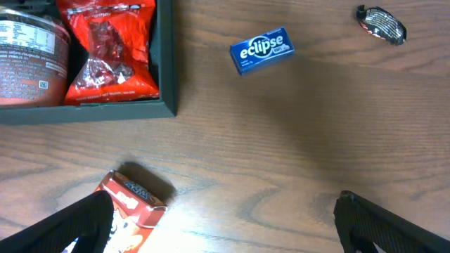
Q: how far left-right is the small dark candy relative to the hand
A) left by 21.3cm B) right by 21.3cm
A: B
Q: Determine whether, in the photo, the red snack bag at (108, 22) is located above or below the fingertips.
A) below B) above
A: B
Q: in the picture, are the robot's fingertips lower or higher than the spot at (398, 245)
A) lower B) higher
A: B
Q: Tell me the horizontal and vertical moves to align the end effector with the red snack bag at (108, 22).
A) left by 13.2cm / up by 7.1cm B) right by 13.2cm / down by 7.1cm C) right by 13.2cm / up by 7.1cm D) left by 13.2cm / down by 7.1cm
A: A
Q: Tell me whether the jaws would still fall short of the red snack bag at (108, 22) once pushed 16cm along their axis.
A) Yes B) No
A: A
